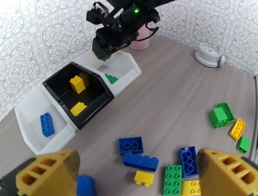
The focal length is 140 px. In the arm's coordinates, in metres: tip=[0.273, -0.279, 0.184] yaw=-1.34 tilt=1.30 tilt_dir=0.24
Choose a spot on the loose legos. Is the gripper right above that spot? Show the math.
Loose legos: pixel (140, 161)
Where the gripper would land: (139, 184)
Error right in the image: about 0.002 m
Error up in the image: about 0.044 m
Image right, in the arm's axes = (cos(yaw), sin(yaw)) = (cos(-1.34), sin(-1.34)) = (0.229, -0.973)
Image up, in the arm's axes = (-sin(yaw), cos(yaw)) = (0.973, 0.229)
Move = error right * image right + error up * image up = 0.002 * (0.229, -0.973) + 0.044 * (0.973, 0.229) = (0.043, 0.008) m
Goal = tip + move = (0.273, -0.279) + (0.043, 0.008) = (0.316, -0.271) m
Distance to move = sqrt(0.043^2 + 0.008^2) = 0.044 m
Lined up (within 0.02 m)? 0.044 >= 0.02, so no
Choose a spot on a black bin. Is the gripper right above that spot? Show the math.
Black bin: pixel (108, 92)
Where the gripper would land: (139, 184)
Error right in the image: about -0.072 m
Error up in the image: about 0.209 m
Image right, in the arm's axes = (cos(yaw), sin(yaw)) = (cos(-1.34), sin(-1.34)) = (0.229, -0.973)
Image up, in the arm's axes = (-sin(yaw), cos(yaw)) = (0.973, 0.229)
Move = error right * image right + error up * image up = -0.072 * (0.229, -0.973) + 0.209 * (0.973, 0.229) = (0.187, 0.118) m
Goal = tip + move = (0.273, -0.279) + (0.187, 0.118) = (0.460, -0.161) m
Distance to move = sqrt(0.187^2 + 0.118^2) = 0.221 m
Lined up (within 0.02 m)? 0.221 >= 0.02, so no
